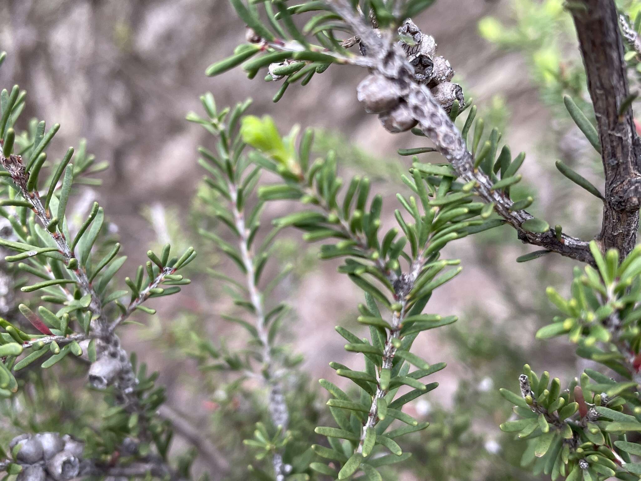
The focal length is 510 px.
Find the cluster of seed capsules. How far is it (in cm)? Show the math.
Pixel: (423, 74)
Opposite edges: (378, 116), (436, 43)
Size in the image = √((436 − 378)² + (116 − 43)²) = 93 px
Actual size ≈ 1.1 cm
Distance = focal length × actual size / size in the image = 510 × 1.1 / 93 = 6.0 cm
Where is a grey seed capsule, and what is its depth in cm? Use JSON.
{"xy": [378, 94], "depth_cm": 5.1}
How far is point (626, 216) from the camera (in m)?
0.058
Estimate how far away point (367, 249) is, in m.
0.053
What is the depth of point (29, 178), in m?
0.062
